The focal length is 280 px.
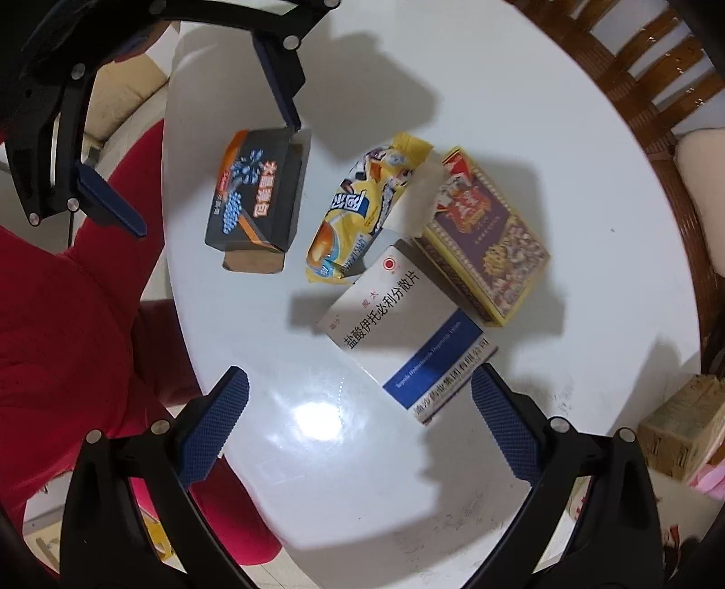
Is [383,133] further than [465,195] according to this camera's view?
Yes

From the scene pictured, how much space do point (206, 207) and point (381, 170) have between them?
0.468 feet

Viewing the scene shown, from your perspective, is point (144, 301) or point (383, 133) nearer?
point (383, 133)

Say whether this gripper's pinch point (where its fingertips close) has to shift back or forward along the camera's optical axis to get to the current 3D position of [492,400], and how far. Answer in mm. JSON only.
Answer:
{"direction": "back", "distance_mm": 40}

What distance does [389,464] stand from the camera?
158mm

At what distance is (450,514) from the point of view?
5.79 inches

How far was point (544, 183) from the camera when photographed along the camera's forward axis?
0.531 ft

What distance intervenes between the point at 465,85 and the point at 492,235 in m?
0.150

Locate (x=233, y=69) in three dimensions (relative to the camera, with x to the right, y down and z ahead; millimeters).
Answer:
(-142, -242, 207)

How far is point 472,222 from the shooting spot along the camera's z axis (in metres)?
0.131

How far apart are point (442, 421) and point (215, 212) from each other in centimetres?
19.6

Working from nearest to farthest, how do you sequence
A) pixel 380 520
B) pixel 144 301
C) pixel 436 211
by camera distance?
pixel 436 211 < pixel 380 520 < pixel 144 301

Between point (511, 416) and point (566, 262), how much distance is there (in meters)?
0.138

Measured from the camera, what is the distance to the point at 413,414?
139 mm

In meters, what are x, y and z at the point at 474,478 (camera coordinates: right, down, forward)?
(0.076, 0.129, 0.149)

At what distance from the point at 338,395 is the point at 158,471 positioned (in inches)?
5.06

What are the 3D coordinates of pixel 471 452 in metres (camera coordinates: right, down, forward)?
(0.072, 0.107, 0.151)

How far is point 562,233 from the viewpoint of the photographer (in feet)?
0.516

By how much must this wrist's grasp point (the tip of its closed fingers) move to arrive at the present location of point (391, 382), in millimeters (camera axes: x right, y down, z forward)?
(14, 12, 13)

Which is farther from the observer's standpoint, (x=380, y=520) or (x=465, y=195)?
(x=380, y=520)

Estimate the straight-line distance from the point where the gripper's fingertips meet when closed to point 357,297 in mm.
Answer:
39

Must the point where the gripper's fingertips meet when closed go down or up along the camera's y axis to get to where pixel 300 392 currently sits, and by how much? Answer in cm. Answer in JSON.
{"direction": "down", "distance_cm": 2.9}

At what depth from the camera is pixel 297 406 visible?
169 mm

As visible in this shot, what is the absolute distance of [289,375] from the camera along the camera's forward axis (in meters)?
0.171

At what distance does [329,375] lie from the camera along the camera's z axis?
0.168m

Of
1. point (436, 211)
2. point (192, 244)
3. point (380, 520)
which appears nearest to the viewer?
point (436, 211)

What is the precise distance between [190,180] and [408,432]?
263 millimetres
